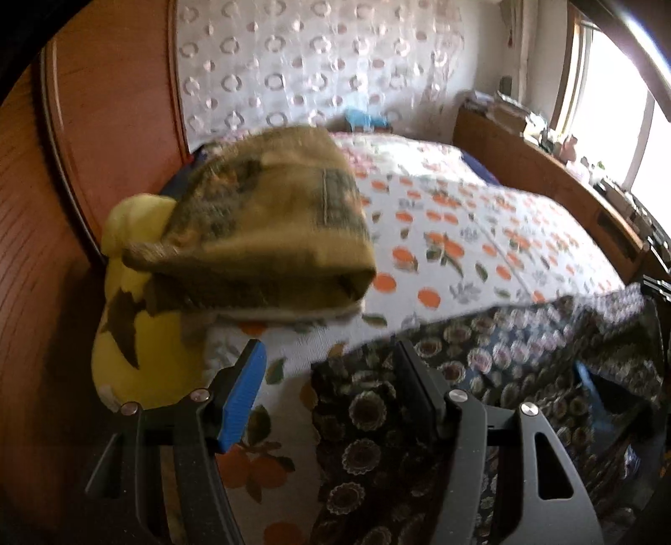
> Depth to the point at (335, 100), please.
Roughly 1.564 metres
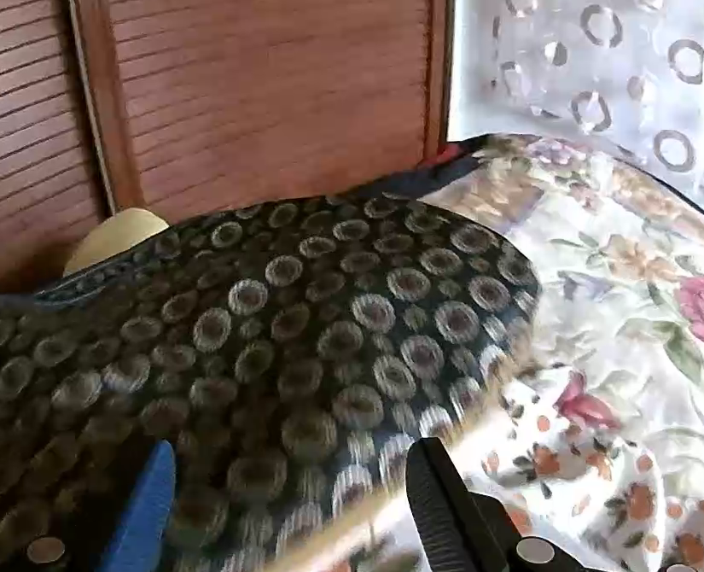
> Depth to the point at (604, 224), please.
Roughly 0.871 metres
